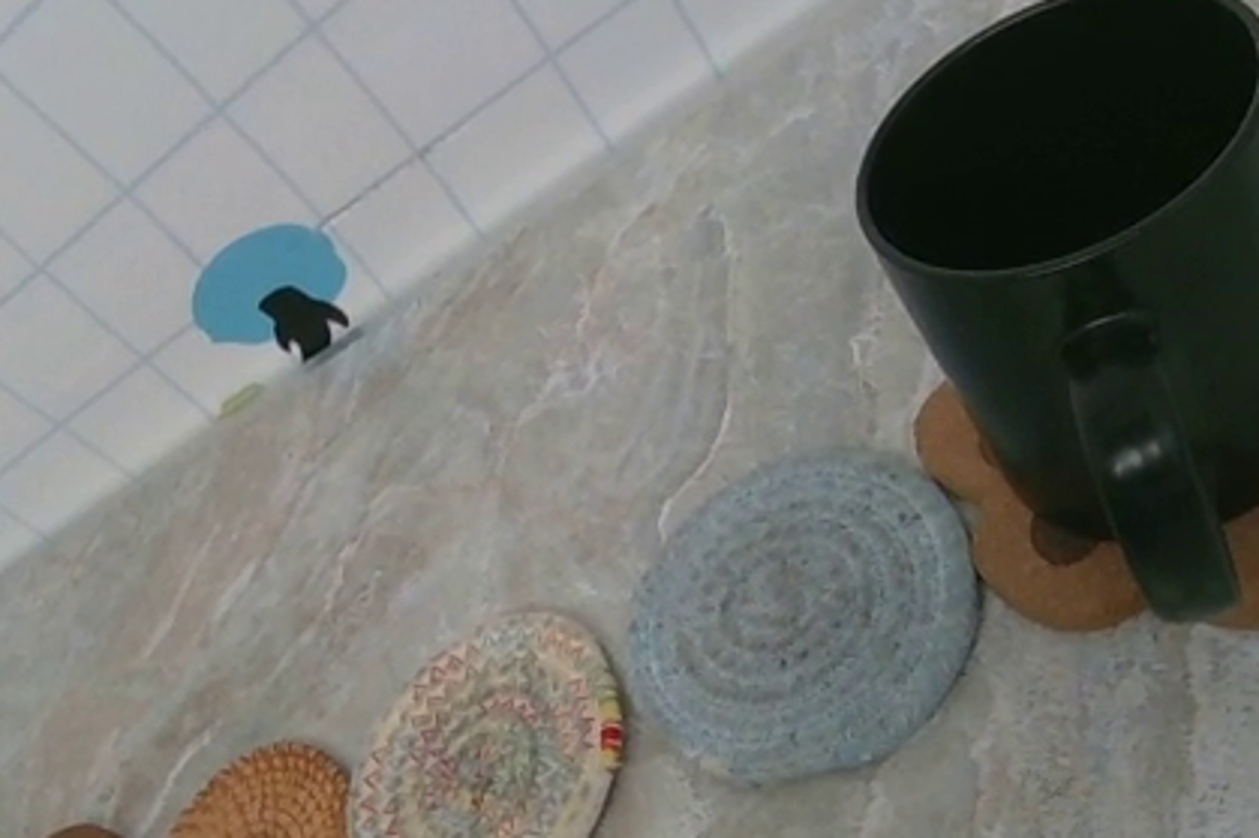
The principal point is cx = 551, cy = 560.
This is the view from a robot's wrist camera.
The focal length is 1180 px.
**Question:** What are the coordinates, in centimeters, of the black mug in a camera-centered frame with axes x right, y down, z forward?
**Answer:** (12.3, -8.6, 27.5)

